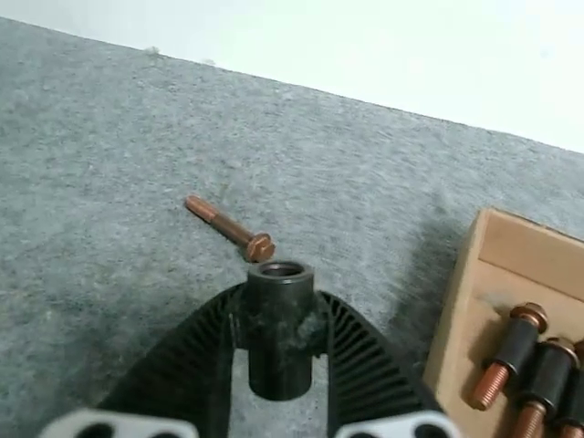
From this vantage point, how far off is the black sleeve at pixel (280,329)?
About 4.2in.

From this vantage point, how far off is the bolt at pixel (230,229)?
About 10.1in.

From this vantage point, how far off is point (568,36)?
About 14.3in.

From this vantage point, how far off is point (487,234)?
About 10.4in.

